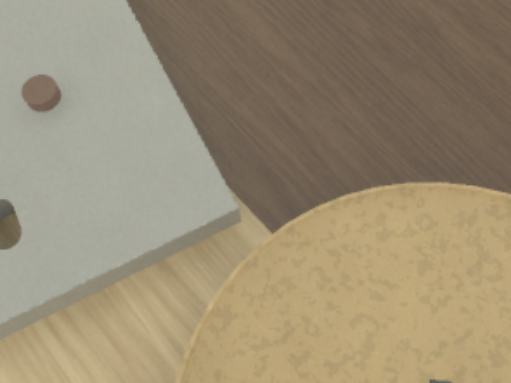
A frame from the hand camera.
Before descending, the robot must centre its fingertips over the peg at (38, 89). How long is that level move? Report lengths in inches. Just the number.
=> 6.3
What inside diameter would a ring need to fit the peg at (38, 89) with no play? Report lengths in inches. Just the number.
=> 0.6
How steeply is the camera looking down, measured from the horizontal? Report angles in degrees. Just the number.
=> 66
